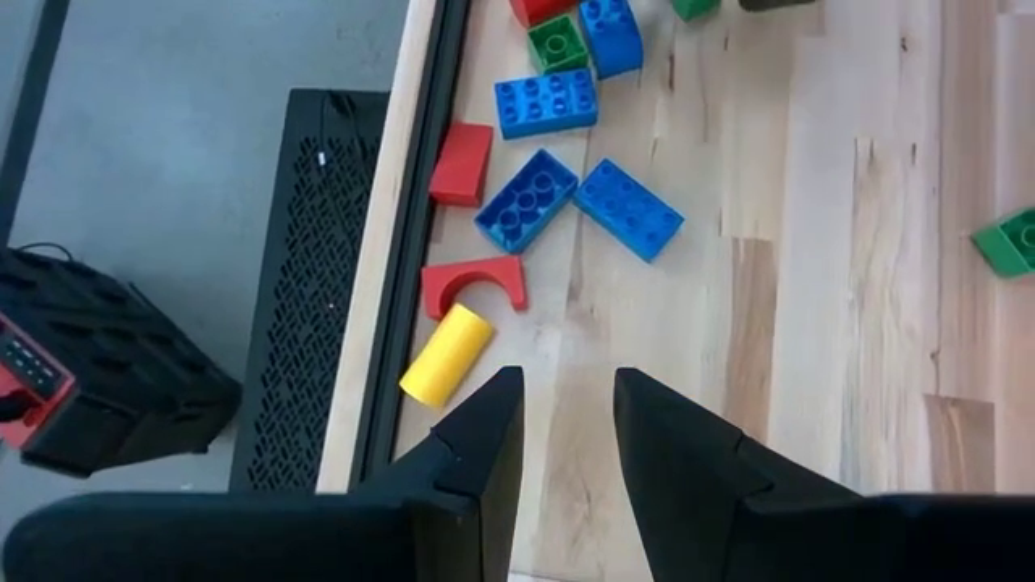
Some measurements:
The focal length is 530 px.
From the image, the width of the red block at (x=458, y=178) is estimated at 3cm.
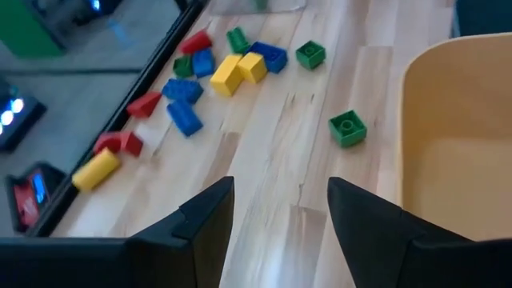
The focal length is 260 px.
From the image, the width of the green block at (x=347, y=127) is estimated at 4cm.
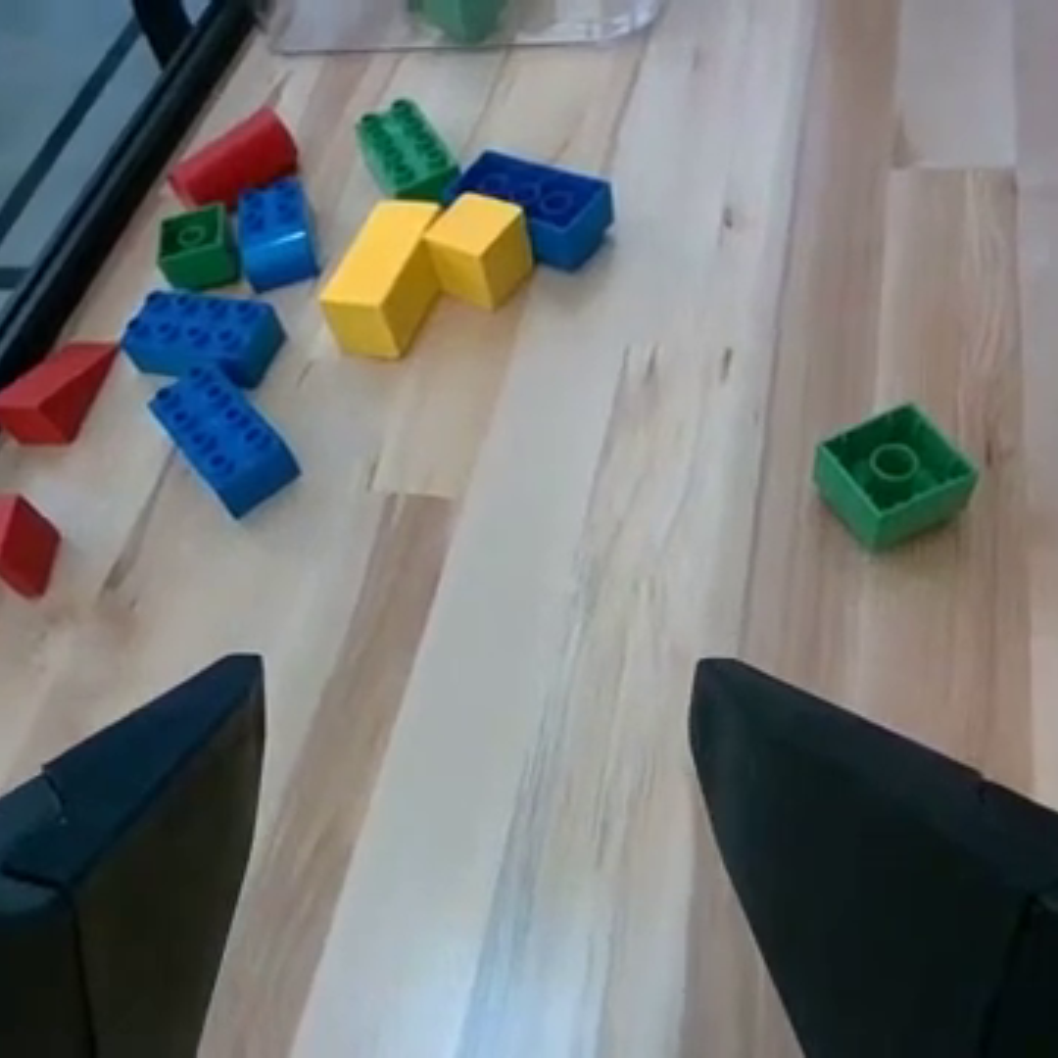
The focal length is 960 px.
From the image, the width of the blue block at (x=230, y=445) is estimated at 3cm.
